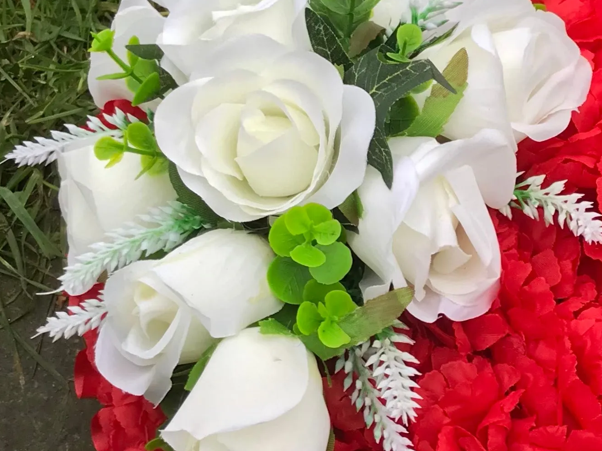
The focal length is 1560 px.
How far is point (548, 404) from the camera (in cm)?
48.4
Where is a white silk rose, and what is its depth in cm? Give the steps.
Pixel: (265, 129)
Endpoints: (153, 122), (370, 137)
Apparent size = sqrt((370 - 153)**2 + (137 - 122)**2) = 218 px
True size ~ 6.2 cm
Depth = focal length * true size / apparent size = 1560 * 6.2 / 218 = 44.4 cm
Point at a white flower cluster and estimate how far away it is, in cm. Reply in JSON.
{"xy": [297, 175], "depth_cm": 45.0}
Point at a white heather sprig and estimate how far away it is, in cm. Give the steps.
Pixel: (133, 243)
Endpoints: (60, 282), (196, 210)
Apparent size = sqrt((196 - 60)**2 + (282 - 210)**2) = 154 px
True size ~ 4.5 cm
Depth = focal length * true size / apparent size = 1560 * 4.5 / 154 = 45.6 cm
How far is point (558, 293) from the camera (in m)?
0.51
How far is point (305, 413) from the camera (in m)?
0.46
